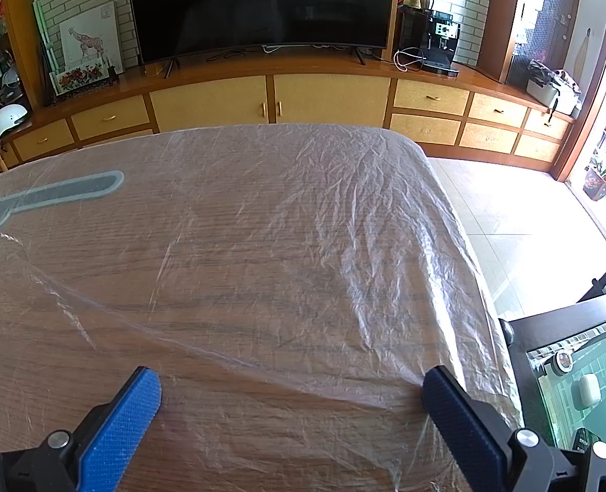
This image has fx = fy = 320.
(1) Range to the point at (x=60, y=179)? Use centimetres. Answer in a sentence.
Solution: Along the camera's viewing axis, the point at (x=60, y=179) is 20.3cm out.
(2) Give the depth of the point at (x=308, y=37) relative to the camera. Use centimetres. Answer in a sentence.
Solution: The point at (x=308, y=37) is at a depth of 133.5cm.
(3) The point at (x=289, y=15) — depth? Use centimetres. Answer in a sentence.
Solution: The distance from the camera to the point at (x=289, y=15) is 123.7cm.
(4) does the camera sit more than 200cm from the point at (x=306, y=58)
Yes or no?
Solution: no
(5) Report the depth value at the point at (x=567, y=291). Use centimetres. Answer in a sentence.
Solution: The point at (x=567, y=291) has a depth from the camera of 106.9cm.
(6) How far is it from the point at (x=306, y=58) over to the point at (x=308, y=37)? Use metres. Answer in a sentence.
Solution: Going straight from the point at (x=306, y=58) to the point at (x=308, y=37) covers 0.127m.
